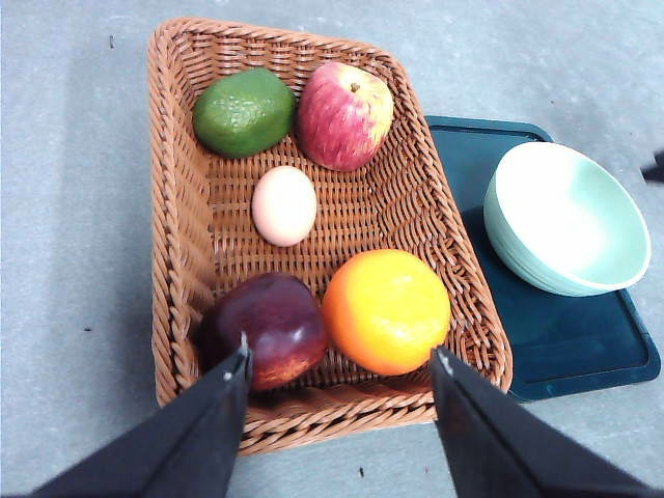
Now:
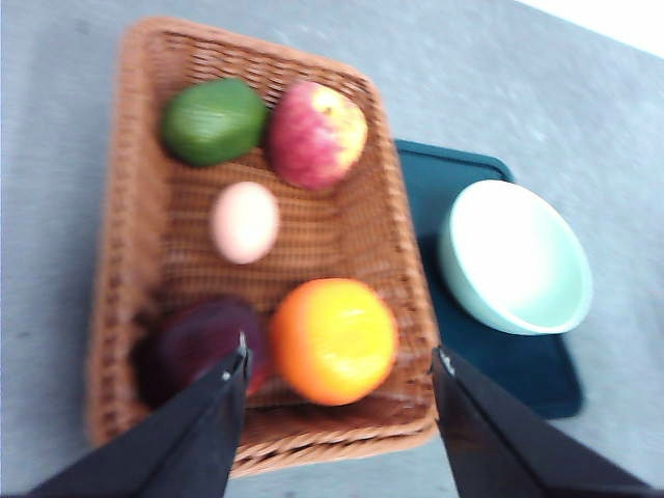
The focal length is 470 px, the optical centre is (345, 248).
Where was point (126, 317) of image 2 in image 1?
[181, 301]
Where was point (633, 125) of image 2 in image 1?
out of view
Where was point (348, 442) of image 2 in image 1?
[412, 407]
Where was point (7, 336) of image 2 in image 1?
[71, 334]
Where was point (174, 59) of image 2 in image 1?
[200, 57]
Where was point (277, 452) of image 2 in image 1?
[345, 417]
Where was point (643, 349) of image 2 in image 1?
out of view
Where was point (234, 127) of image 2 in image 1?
[265, 114]
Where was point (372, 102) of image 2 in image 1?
[398, 76]
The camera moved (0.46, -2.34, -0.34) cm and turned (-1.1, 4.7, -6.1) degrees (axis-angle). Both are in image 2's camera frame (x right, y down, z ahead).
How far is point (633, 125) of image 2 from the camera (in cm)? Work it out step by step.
Same point in image 1: out of view, so can't triangulate
Estimated depth ≈ 72.7 cm
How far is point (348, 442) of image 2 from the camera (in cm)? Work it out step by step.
Same point in image 1: (412, 407)
Lens distortion: small
Without the rotation = (412, 407) rotated by (1.1, -4.7, 6.1) degrees = (356, 400)
Disparity in y = 400 - 442 = -42 px
Pixels from centre = 400 - 248 = 152 px
Depth = (focal length · move down - pixels from centre · move ahead) / disparity = (470 · (-2.34) - 152 · (-0.34)) / (-42) = (-1099.8 - (-51.68)) / (-42) = -1048.12 / (-42) = 25.0 cm
